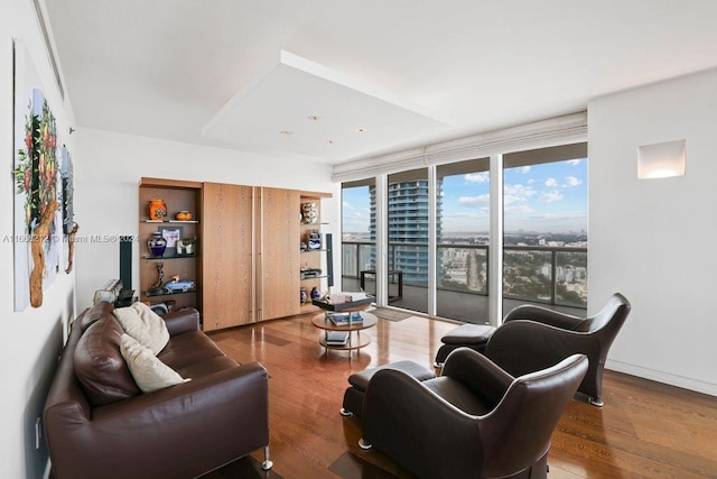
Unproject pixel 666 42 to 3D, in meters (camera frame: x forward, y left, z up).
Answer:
(2.20, -1.98, 1.27)

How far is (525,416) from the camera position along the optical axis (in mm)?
1311

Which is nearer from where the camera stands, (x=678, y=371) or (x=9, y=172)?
(x=9, y=172)

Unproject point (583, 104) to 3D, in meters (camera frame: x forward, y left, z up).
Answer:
(3.32, -2.18, 1.30)

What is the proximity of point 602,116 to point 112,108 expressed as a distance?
4611 mm

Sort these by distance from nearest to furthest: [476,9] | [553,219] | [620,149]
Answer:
[476,9] → [620,149] → [553,219]

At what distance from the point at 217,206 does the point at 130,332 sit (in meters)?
2.23

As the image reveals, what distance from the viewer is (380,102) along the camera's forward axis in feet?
8.25

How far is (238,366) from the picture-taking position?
2031mm

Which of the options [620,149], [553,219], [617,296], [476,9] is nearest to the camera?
[476,9]

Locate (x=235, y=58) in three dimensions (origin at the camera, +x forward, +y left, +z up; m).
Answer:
(2.35, 0.84, 1.24)

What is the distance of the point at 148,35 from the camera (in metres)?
2.07

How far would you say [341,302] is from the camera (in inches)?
140

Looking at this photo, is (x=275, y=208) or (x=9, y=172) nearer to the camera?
(x=9, y=172)

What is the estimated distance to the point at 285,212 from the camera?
4.93 metres

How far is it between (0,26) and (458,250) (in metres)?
4.56

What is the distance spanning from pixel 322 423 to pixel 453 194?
11.4 feet

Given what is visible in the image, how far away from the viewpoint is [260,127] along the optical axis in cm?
307

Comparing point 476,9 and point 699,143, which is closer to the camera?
point 476,9

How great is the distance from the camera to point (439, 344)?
12.5ft

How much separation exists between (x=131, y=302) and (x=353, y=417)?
9.04 feet

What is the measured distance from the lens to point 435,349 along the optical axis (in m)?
3.68

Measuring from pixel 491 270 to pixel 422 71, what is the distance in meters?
2.68
